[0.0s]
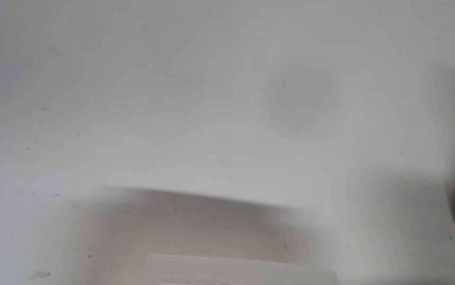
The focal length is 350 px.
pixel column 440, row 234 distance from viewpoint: 38.9cm
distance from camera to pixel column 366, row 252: 34.5cm
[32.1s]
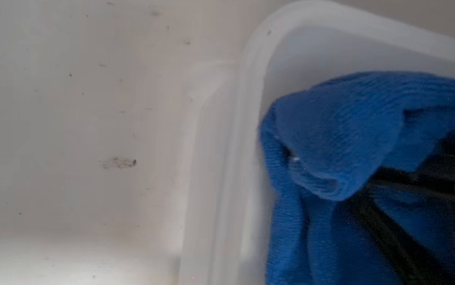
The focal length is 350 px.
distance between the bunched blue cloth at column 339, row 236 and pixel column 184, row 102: 7.4cm
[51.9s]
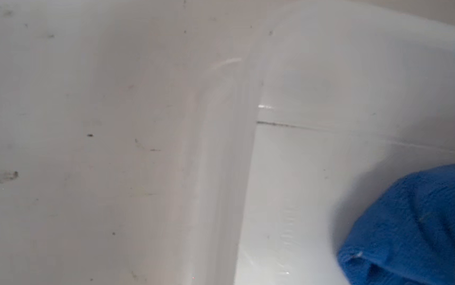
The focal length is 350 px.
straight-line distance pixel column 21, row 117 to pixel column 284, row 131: 9.7cm
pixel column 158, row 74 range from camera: 13.6cm
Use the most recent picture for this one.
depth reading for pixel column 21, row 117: 12.2cm
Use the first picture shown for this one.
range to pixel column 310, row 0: 38.8cm
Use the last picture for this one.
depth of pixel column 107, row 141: 13.0cm
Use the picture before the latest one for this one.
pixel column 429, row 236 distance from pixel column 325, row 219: 3.1cm
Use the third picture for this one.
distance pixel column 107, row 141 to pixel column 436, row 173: 12.3cm
